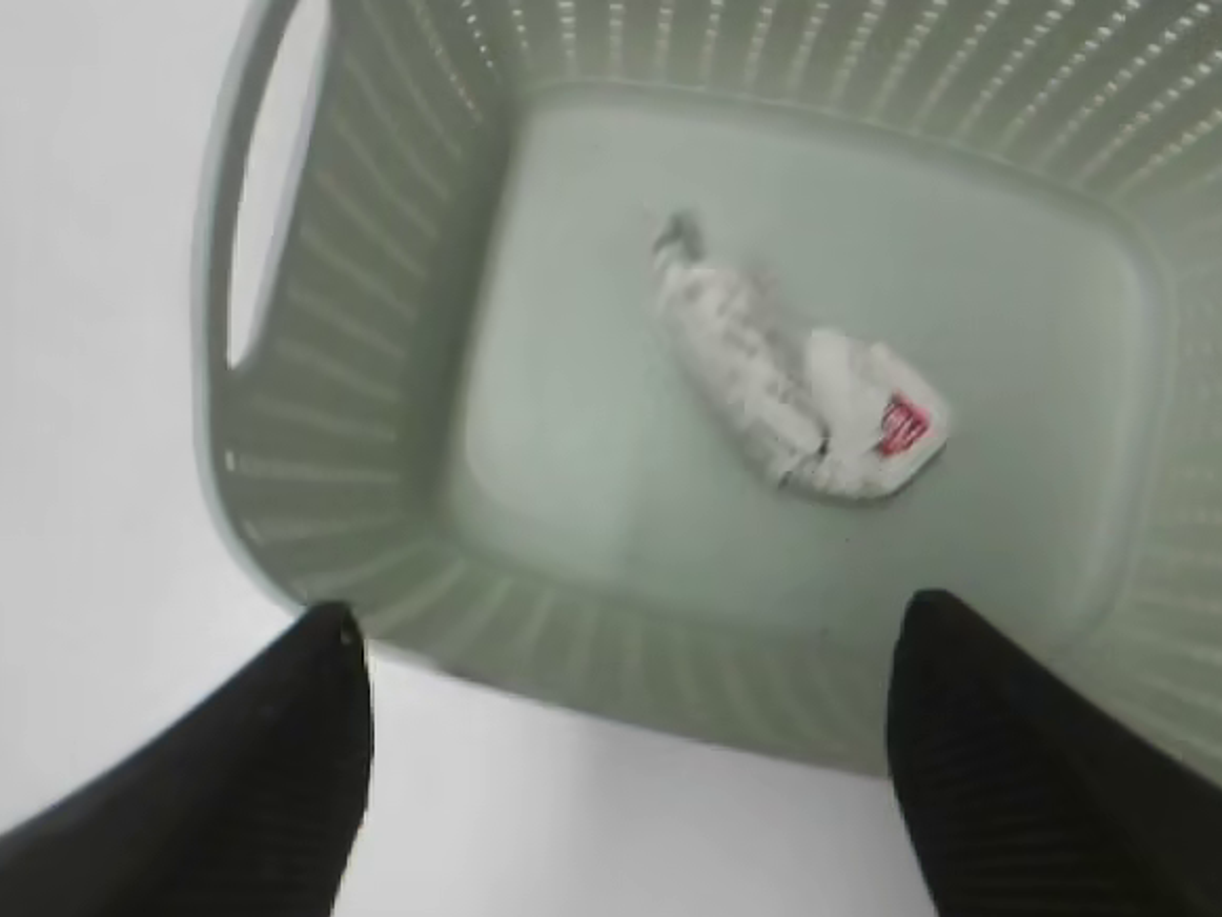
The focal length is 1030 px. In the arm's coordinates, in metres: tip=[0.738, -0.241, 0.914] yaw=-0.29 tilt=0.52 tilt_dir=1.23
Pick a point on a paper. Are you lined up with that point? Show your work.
Paper: pixel (781, 390)
Going straight down, the gripper lands at: (617, 628)
Offset right in the picture ≈ 0.034 m
Offset up in the picture ≈ 0.050 m
Picture right, in the arm's axes = (cos(yaw), sin(yaw)) = (cos(-0.29), sin(-0.29)) = (0.958, -0.286)
Picture up, in the arm's axes = (-sin(yaw), cos(yaw)) = (0.286, 0.958)
Move = offset right × picture right + offset up × picture up = 0.034 × (0.958, -0.286) + 0.050 × (0.286, 0.958) = (0.047, 0.038) m
Target = tip + move = (0.738, -0.241) + (0.047, 0.038) = (0.785, -0.203) m
Distance to move = √(0.047² + 0.038²) = 0.060 m
Lined up (within 0.02 m)? 0.060 ≥ 0.02, so no
